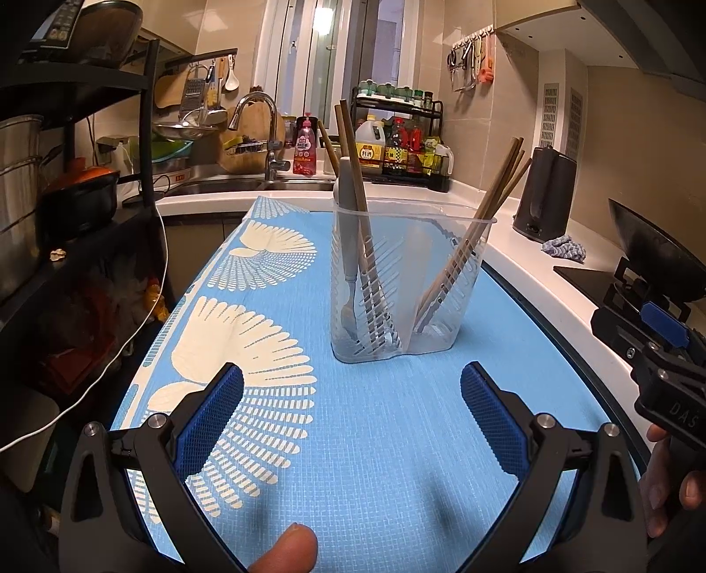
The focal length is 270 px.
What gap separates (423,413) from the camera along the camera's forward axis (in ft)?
0.705

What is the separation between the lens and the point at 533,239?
1.882ft

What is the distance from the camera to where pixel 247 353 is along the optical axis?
0.257 meters

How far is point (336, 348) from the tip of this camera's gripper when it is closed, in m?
0.140

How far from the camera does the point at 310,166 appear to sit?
108.1 centimetres

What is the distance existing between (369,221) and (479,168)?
2.732 ft

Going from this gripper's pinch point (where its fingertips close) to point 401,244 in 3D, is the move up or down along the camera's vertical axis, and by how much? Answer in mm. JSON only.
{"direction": "up", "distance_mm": 70}

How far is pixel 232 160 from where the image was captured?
1.005m

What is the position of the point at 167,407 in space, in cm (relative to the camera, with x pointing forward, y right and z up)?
(17.6, -15.9, -10.3)

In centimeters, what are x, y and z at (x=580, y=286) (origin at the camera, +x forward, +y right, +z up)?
(35.3, 40.1, 0.0)

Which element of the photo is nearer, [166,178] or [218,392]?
[218,392]

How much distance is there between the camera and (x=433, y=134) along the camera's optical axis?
3.555 ft

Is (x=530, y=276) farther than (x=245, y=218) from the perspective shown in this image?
No

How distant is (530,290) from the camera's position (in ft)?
1.212

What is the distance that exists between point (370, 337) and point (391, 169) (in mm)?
963

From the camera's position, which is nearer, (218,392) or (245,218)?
(218,392)

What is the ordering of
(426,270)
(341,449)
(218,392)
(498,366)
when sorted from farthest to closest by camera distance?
(498,366)
(426,270)
(341,449)
(218,392)

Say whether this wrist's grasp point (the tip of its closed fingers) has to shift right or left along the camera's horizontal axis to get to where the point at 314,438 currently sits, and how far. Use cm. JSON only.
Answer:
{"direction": "left", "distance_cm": 3.0}

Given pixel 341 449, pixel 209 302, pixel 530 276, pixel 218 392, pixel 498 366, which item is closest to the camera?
pixel 218 392

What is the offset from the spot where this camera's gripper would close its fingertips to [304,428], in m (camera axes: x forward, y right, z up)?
(0.065, -0.039, -0.080)

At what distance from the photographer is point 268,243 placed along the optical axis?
0.492 metres

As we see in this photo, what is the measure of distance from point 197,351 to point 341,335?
0.490 ft

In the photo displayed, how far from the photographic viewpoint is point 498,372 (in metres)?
0.260

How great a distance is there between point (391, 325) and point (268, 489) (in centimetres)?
18.3

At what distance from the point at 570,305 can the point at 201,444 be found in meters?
0.428

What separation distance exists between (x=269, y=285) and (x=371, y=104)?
38.75 inches

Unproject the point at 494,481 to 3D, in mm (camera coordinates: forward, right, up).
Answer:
(151, 112, -154)
